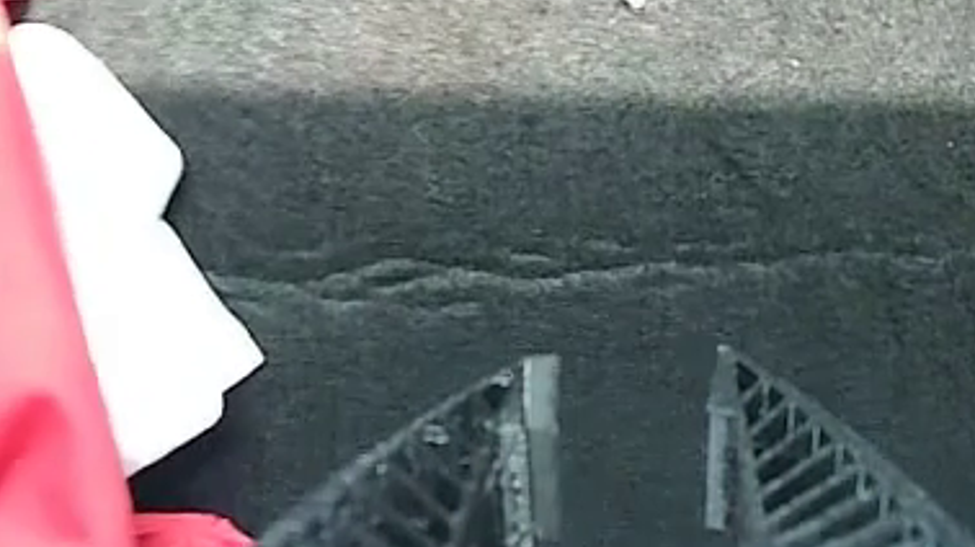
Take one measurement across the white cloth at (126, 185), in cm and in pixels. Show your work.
Actual size ~ 8.7 cm
Opposite edges: (86, 51), (200, 434)
Apparent size = sqrt((200 - 86)**2 + (434 - 51)**2) = 400 px
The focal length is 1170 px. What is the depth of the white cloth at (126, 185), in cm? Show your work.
Depth = focal length * actual size / apparent size = 1170 * 8.7 / 400 = 25.4 cm
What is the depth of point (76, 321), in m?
0.237
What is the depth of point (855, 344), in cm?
26.9
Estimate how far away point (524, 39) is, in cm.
26.4
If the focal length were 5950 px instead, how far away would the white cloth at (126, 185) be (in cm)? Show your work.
Depth = focal length * actual size / apparent size = 5950 * 8.7 / 400 = 129.4 cm
